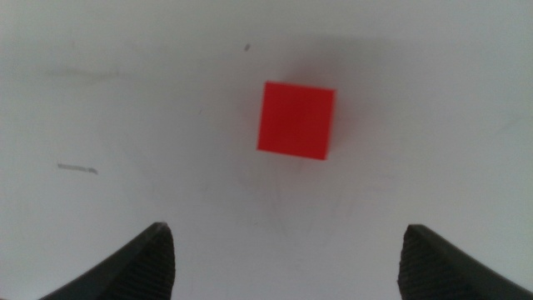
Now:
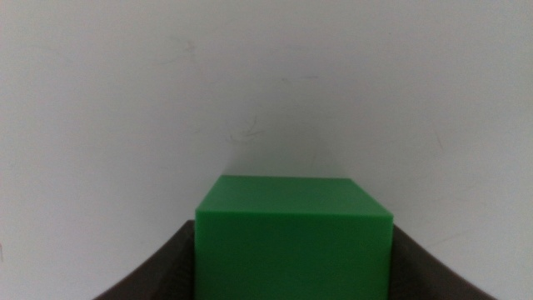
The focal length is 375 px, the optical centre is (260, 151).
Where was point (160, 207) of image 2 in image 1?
out of view
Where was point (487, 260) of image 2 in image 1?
out of view
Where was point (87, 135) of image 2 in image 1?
out of view
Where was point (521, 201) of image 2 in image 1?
out of view
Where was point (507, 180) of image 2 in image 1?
out of view
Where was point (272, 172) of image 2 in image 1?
out of view
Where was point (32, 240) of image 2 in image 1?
out of view
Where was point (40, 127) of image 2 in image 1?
out of view
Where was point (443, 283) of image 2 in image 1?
on the gripper
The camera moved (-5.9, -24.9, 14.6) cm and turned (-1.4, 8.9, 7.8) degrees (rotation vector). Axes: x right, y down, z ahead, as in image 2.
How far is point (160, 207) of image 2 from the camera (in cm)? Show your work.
Match in image 1: out of view, so can't triangulate
Estimated depth ≈ 14.2 cm
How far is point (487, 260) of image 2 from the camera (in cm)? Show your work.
Match in image 1: out of view, so can't triangulate
Estimated depth ≈ 14.5 cm
